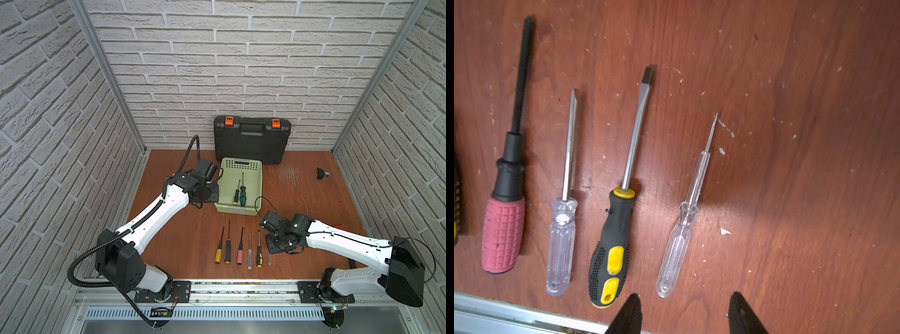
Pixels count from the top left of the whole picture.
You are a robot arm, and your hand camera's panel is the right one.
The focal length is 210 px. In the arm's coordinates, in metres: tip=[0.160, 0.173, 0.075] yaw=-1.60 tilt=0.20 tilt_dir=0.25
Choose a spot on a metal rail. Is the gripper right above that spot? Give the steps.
Metal rail: at (492, 320)
Where the gripper would land: (689, 233)
Offset right in the picture: about -0.176 m
Offset up in the picture: about -0.088 m
Picture right, in the arm's axes = (cos(yaw), sin(yaw)) = (cos(-1.60), sin(-1.60)) = (-0.029, -1.000)
Picture up, in the arm's axes = (-sin(yaw), cos(yaw)) = (1.000, -0.029)
Move = offset right * picture right + offset up * picture up = -0.176 * (-0.029, -1.000) + (-0.088) * (1.000, -0.029) = (-0.083, 0.179) m
Target = tip + move = (0.160, 0.173) + (-0.083, 0.179) = (0.077, 0.352) m
Length of the move = sqrt((-0.083)^2 + 0.179^2) = 0.197 m
Lined up (within 0.02 m)? 0.197 >= 0.02, so no
